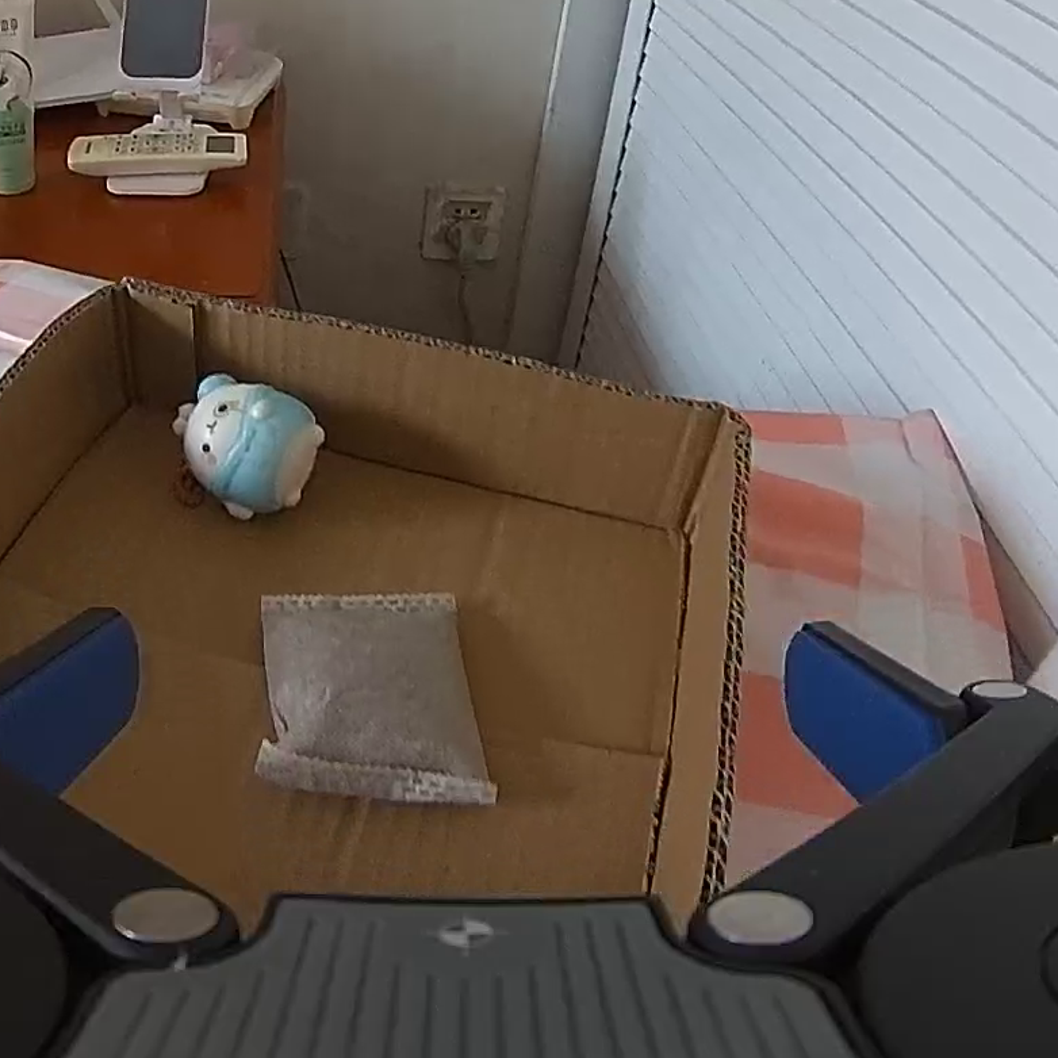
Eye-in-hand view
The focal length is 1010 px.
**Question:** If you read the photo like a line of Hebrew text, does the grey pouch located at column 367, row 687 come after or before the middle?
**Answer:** after

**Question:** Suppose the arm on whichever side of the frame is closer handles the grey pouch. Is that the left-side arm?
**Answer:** yes

